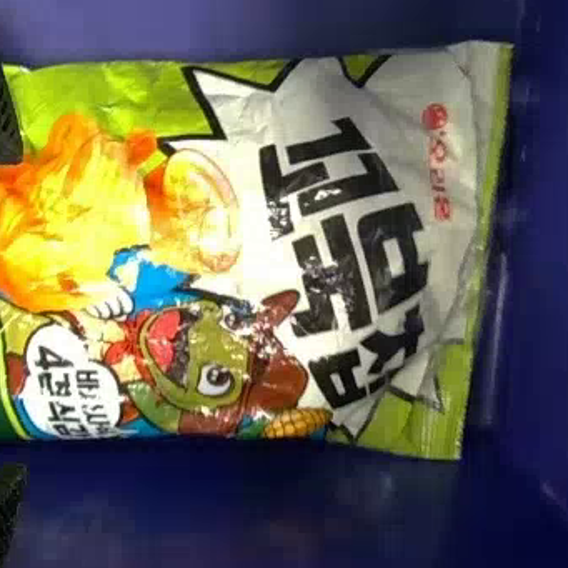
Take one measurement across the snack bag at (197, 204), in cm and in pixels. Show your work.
Real span ≈ 13.8 cm
Opposite edges: (195, 433), (199, 65)
Span in pixels = sqrt((199 - 195)^2 + (433 - 65)^2) = 368 px
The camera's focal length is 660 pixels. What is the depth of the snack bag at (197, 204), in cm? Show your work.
Distance from the camera = focal length * real span / span in pixels = 660 * 13.8 / 368 = 24.8 cm
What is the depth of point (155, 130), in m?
0.23
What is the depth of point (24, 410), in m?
0.24
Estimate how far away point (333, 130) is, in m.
0.24
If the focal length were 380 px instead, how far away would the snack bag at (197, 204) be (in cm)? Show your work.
Distance from the camera = focal length * real span / span in pixels = 380 * 13.8 / 368 = 14.2 cm
